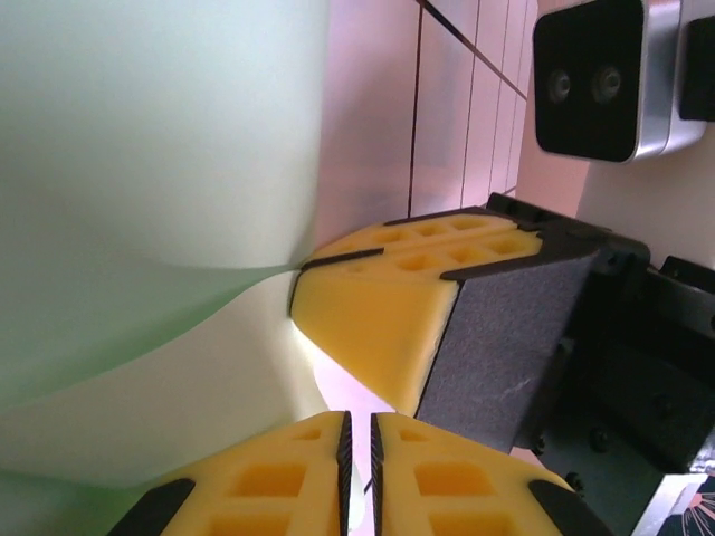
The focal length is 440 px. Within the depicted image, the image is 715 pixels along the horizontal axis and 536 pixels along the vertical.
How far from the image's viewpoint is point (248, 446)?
0.075 meters

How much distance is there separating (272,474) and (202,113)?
64 millimetres

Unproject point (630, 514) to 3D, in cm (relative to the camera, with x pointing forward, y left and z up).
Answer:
(10.3, -6.5, -5.8)

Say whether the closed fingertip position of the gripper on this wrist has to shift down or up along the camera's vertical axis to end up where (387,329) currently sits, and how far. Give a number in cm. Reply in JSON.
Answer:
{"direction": "up", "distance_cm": 2.1}

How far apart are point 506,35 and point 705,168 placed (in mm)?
278

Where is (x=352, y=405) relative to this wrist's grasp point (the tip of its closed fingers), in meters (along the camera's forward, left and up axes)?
(0.073, 0.003, -0.017)

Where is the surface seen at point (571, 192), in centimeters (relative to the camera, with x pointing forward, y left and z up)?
(57.3, -28.2, 10.2)

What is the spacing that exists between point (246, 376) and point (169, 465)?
25 mm

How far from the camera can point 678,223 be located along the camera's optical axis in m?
0.118

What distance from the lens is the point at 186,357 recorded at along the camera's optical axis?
3.37 inches

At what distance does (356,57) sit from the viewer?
13.0 centimetres

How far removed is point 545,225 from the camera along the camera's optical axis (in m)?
0.130

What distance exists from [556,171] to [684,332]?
51.9 centimetres

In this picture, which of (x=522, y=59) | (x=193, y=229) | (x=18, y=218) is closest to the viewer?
(x=18, y=218)

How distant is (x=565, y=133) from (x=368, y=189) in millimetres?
64

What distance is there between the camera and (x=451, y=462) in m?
0.071

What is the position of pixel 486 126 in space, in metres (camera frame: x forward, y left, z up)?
(0.320, -0.095, 0.105)

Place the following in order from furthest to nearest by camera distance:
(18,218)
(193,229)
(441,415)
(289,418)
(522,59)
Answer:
(522,59) > (289,418) > (441,415) > (193,229) > (18,218)

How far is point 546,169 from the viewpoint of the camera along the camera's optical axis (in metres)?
0.575

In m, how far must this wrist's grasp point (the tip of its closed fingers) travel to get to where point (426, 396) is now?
0.017

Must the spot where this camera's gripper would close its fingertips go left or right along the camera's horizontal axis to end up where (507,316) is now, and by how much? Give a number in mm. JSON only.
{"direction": "right", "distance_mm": 33}

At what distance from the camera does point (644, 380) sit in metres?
0.108

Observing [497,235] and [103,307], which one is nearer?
[103,307]

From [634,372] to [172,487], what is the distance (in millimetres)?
108

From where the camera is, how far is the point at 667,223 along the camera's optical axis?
121 mm

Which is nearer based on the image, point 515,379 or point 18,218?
point 18,218
